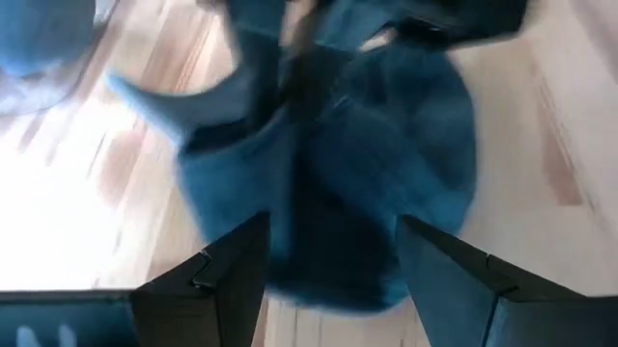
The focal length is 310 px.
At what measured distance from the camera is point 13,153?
1.021ft

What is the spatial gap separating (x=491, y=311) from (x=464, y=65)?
0.216 m

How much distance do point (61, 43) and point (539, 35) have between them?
0.436 m

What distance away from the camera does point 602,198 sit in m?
0.166

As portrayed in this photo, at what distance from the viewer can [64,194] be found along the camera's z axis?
268 mm

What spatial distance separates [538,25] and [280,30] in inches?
8.81

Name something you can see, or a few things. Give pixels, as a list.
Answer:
- denim [367,164]

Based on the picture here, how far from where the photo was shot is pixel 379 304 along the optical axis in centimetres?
16.1

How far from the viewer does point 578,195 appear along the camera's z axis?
0.170 metres

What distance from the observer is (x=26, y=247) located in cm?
25.1

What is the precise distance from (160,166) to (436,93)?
221 millimetres

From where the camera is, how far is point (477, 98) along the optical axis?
214 mm

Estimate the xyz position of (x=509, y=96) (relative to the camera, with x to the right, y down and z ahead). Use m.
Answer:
(0.133, -0.054, 0.209)

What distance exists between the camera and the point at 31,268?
0.239m

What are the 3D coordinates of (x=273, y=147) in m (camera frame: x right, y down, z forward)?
(-0.016, -0.012, 0.136)

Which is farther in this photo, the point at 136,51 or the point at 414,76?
the point at 136,51

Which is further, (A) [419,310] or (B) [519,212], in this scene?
(B) [519,212]

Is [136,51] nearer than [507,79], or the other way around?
[507,79]
